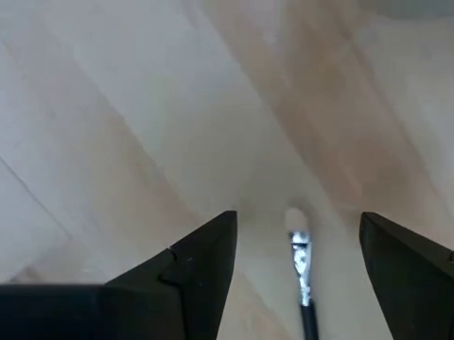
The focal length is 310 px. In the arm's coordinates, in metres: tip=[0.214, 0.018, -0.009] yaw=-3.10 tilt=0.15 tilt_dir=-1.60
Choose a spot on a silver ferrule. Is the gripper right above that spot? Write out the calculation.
Silver ferrule: pixel (299, 237)
Where the gripper would land: (298, 217)
Offset right in the picture ≈ 0.001 m
Offset up in the picture ≈ -0.008 m
Picture right, in the arm's axes = (cos(yaw), sin(yaw)) = (cos(-3.10), sin(-3.10)) = (-0.999, -0.042)
Picture up, in the arm's axes = (-sin(yaw), cos(yaw)) = (0.042, -0.999)
Move = offset right × picture right + offset up × picture up = 0.001 × (-0.999, -0.042) + (-0.008) × (0.042, -0.999) = (-0.001, 0.008) m
Goal = tip + move = (0.214, 0.018) + (-0.001, 0.008) = (0.213, 0.026) m
Distance to move = √((-0.001)² + 0.008²) = 0.008 m
Lined up (within 0.02 m)? 0.008 < 0.02, so yes
